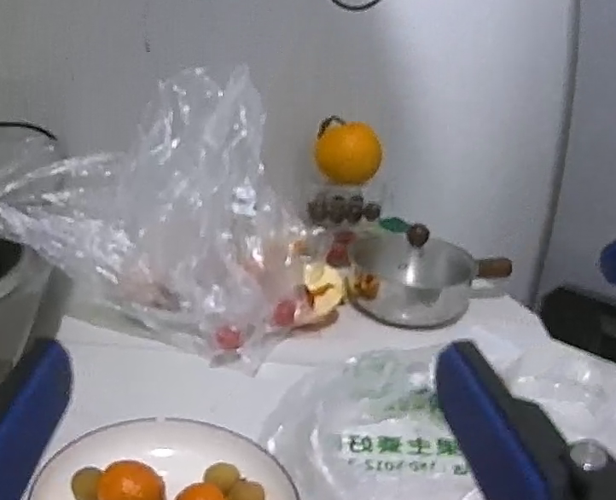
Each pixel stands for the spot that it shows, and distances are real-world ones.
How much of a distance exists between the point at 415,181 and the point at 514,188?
0.248 meters

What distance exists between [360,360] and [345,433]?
0.212 ft

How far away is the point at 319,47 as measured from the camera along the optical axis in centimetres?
76.7

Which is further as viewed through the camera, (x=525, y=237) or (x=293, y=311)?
(x=525, y=237)

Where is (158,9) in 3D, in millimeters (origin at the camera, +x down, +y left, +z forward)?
(-341, 208, 664)

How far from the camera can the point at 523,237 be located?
1061mm

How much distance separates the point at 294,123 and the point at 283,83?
0.066 metres

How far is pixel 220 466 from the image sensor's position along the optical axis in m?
0.340

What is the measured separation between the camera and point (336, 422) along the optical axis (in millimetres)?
429

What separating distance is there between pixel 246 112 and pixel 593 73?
53.8 cm

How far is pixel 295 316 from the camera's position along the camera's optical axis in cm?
56.5

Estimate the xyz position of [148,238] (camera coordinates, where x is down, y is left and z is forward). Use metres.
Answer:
(-0.010, 0.148, 0.468)

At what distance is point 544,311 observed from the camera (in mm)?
154

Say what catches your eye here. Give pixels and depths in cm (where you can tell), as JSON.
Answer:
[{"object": "small lidded pot", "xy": [414, 279], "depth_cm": 62.6}, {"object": "white plate", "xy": [185, 438], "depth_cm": 36.7}, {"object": "crumpled clear bag", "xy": [185, 219]}, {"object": "flat printed plastic bag", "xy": [388, 476], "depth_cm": 38.1}, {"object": "big orange", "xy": [349, 152], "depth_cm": 71.0}]

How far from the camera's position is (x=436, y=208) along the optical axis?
3.121 ft

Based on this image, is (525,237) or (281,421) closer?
(281,421)

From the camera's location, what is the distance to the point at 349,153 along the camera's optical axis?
2.328 ft

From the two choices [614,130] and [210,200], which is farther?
[614,130]
